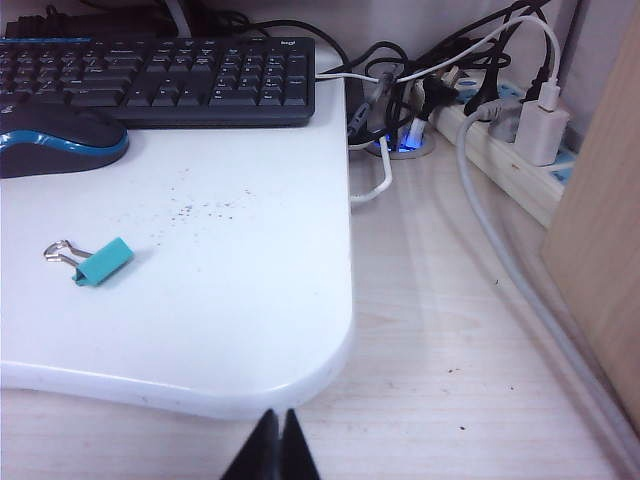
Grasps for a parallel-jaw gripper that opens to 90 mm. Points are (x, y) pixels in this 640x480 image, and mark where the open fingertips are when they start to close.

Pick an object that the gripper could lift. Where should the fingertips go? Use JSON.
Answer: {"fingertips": [[67, 294], [141, 249]]}

